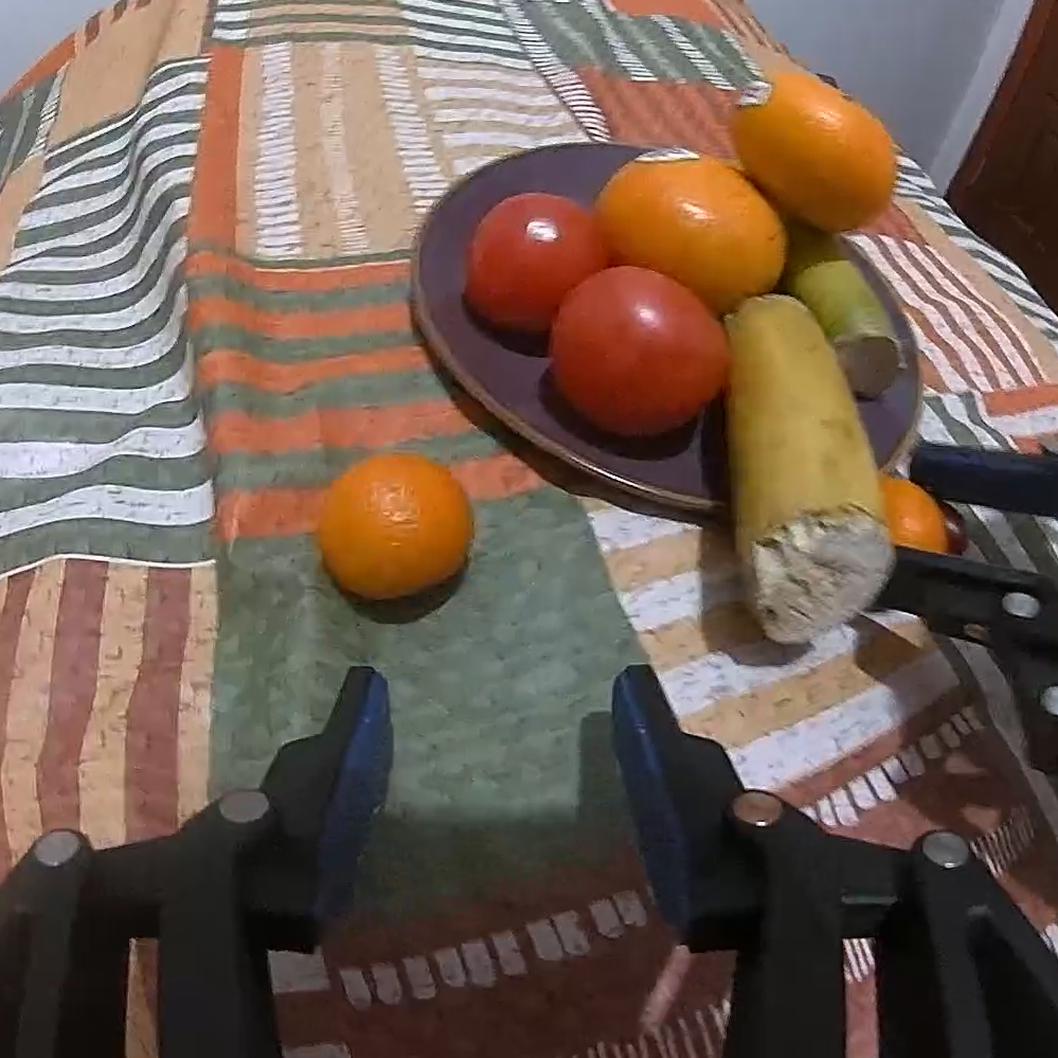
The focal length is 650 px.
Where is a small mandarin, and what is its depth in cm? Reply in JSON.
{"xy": [397, 525], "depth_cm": 13.8}
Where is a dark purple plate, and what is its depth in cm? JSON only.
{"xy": [491, 375], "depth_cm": 19.0}
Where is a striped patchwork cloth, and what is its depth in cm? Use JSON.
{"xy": [100, 428], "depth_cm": 17.9}
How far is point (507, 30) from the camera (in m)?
0.350
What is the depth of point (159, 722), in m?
0.131
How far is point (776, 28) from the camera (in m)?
1.135
